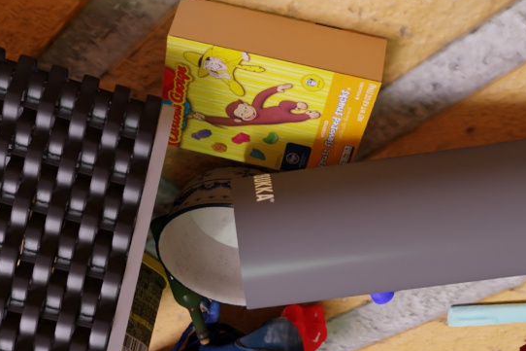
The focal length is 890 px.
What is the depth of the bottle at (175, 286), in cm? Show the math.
Opposite edges: (153, 219), (209, 341)
Real size ≈ 10.5 cm
Apparent size = sqrt((209 - 153)^2 + (341 - 219)^2) = 134 px
Distance from the camera = focal length * real size / apparent size = 890 * 10.5 / 134 = 69.7 cm
